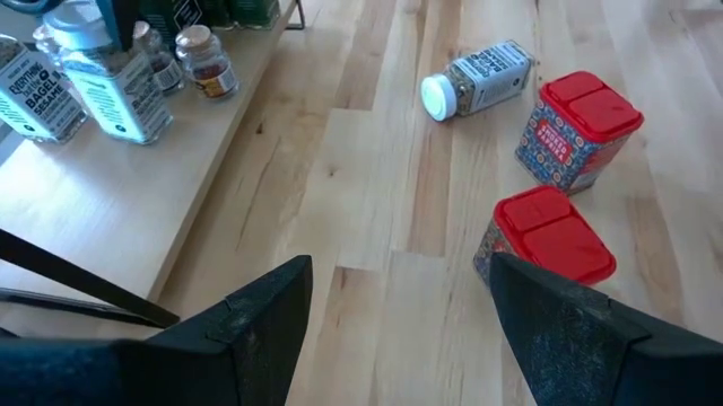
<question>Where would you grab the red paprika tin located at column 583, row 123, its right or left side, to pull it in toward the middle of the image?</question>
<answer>Left.</answer>
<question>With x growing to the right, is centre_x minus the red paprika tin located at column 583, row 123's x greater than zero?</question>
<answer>No.</answer>
